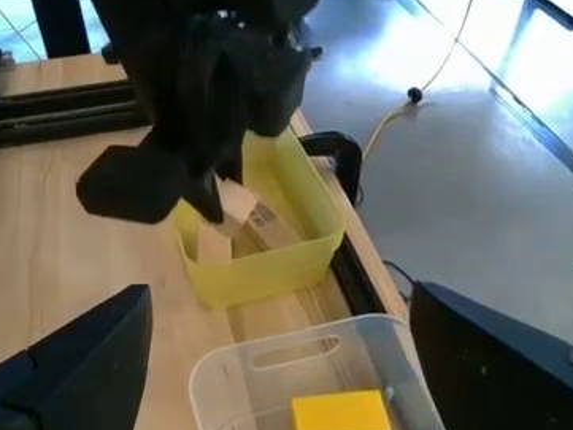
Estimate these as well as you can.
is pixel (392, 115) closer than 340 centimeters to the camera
yes
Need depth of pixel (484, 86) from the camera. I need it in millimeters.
about 2343 millimeters
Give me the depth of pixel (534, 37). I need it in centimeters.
about 267.2 centimeters
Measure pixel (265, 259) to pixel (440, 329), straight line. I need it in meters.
about 0.300 meters
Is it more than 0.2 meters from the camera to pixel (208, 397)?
yes
